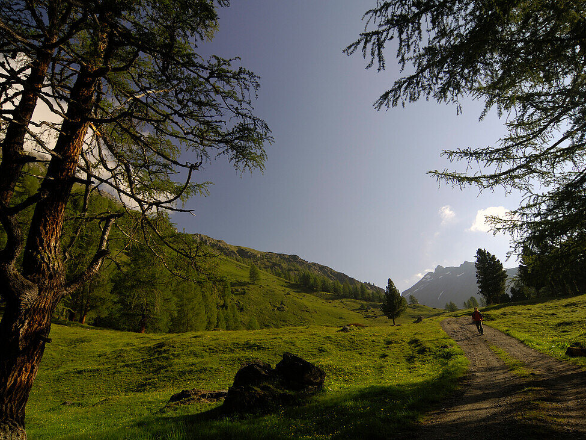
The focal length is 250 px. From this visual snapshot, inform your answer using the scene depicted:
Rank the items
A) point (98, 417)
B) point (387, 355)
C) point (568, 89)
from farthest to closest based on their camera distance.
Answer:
point (387, 355), point (98, 417), point (568, 89)

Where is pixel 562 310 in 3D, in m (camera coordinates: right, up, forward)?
(33.07, -11.14, 30.47)

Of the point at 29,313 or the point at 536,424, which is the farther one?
the point at 536,424

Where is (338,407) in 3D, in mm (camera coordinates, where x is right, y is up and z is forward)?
(1436, -5951, 7961)

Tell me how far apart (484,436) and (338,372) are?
11.7m

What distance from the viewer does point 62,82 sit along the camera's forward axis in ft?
19.2

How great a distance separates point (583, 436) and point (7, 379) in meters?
10.4

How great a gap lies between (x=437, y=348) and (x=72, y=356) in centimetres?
3257

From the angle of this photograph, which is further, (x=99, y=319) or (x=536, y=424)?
(x=99, y=319)

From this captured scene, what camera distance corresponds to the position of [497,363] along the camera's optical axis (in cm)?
1283

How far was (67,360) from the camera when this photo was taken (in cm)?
2278

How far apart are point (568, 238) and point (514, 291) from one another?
81249 mm

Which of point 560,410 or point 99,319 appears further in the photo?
point 99,319

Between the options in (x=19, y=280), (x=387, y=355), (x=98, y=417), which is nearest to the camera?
(x=19, y=280)

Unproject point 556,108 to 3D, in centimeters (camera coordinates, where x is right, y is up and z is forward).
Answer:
(805, 340, 758)

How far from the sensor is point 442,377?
11.1m

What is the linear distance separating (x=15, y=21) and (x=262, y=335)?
1212 inches

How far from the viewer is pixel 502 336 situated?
67.8ft

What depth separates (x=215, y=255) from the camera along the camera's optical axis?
6.28 meters

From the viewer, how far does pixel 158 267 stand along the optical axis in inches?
271

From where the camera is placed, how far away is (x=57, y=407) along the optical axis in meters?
13.4

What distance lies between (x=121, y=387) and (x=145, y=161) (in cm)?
1769

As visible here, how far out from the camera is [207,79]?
545 centimetres
